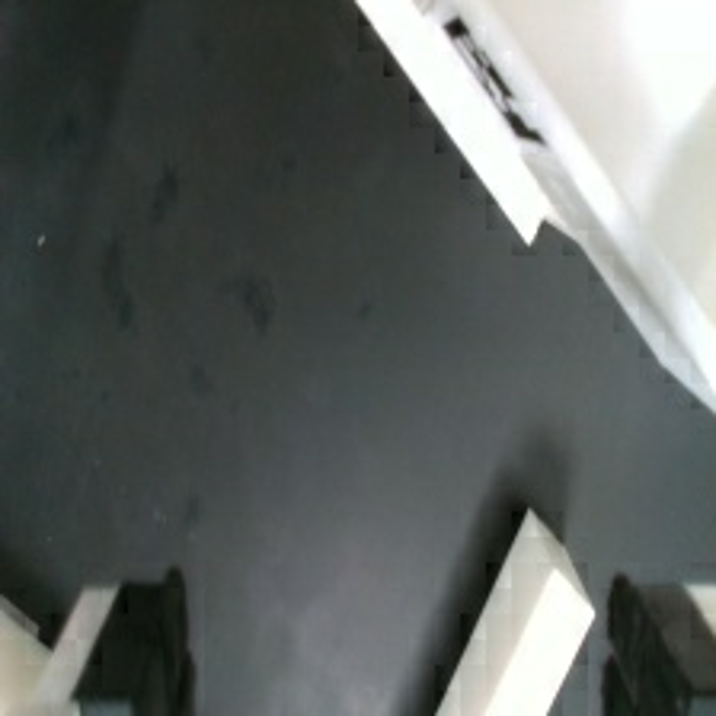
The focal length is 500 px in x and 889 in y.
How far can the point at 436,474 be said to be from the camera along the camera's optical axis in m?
0.222

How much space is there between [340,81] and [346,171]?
0.019 metres

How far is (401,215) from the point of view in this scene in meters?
0.204

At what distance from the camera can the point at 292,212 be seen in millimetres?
203

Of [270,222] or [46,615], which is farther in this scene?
[46,615]

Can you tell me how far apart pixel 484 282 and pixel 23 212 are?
7.31 inches

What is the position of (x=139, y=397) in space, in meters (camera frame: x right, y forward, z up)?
(-0.094, 0.214, -0.011)

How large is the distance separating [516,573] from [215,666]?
138 mm

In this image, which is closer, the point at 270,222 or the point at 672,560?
the point at 270,222

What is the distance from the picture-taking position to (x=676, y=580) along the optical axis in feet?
0.763

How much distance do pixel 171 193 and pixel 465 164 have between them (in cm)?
11.7

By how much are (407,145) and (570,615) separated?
12.2 cm

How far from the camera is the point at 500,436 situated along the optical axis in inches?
8.66

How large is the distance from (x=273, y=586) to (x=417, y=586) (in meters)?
0.065

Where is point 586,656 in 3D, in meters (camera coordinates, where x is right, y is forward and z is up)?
(0.105, 0.238, -0.080)

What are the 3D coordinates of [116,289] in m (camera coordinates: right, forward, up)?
(-0.100, 0.206, 0.014)

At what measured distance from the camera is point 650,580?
23.2 centimetres

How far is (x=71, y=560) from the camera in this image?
0.225m

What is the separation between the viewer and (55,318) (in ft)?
0.682

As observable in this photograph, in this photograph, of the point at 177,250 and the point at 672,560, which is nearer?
the point at 177,250

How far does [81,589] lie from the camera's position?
0.744 feet
